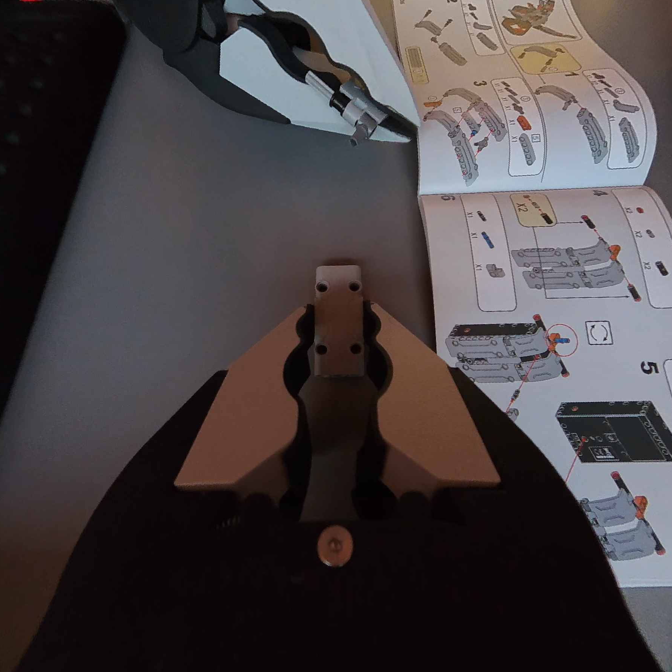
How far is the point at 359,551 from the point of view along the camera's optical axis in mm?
50

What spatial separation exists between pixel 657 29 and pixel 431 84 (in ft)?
0.549

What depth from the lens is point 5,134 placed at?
0.570 feet

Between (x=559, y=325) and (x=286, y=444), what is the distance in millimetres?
140

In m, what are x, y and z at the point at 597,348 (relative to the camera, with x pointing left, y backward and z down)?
(-0.122, -0.139, 0.006)

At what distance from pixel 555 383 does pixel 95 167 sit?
0.285 meters

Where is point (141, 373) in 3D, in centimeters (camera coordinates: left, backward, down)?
(9.6, -15.1, 1.8)

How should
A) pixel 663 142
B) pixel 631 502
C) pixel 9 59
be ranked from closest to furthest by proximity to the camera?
pixel 631 502, pixel 663 142, pixel 9 59

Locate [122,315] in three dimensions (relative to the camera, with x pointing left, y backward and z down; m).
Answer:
(0.112, -0.161, -0.011)

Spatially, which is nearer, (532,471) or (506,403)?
(532,471)

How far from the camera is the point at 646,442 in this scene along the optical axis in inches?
5.05

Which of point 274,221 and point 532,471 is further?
point 274,221

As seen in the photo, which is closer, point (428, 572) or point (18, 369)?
point (428, 572)

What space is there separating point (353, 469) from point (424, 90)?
0.216m

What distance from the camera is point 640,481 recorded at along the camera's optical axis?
0.124 metres

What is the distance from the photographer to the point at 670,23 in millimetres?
200

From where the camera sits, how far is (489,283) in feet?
0.484

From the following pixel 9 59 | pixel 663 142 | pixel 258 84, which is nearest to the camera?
pixel 258 84

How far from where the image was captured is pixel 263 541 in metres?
0.051

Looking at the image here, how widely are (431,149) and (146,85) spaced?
7.94 inches

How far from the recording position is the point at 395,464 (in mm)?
68

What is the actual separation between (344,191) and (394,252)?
0.049 metres

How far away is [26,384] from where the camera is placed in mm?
152
